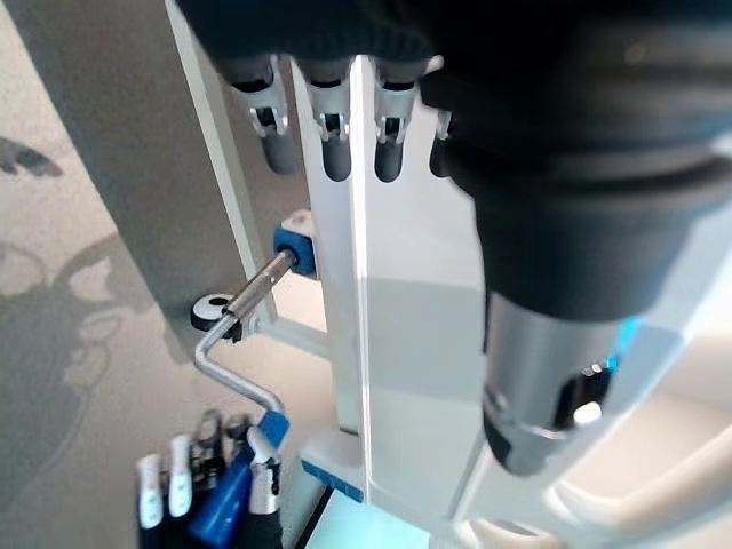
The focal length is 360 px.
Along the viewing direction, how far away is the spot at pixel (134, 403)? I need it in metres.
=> about 0.623 metres
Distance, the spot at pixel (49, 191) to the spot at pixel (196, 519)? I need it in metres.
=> about 0.466 metres
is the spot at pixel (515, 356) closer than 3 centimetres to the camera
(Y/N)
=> N
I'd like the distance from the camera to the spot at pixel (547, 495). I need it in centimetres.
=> about 29.7 centimetres
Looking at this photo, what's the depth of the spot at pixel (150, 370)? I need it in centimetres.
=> about 63.1 centimetres
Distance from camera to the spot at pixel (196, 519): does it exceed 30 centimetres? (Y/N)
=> N
